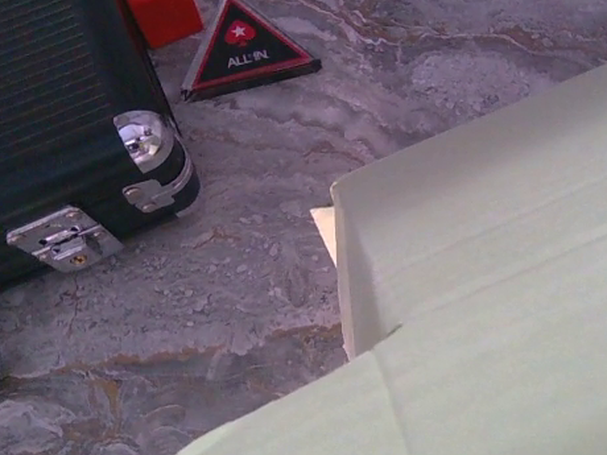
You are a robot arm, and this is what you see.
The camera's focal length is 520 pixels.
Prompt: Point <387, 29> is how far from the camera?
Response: ~10.6 in

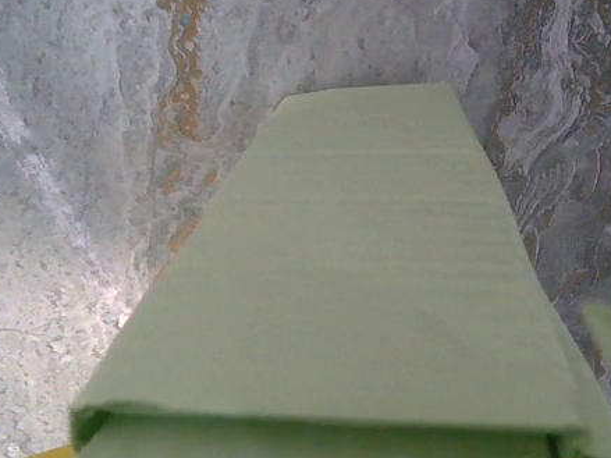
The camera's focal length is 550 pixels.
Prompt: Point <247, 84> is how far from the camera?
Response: ~5.0 in

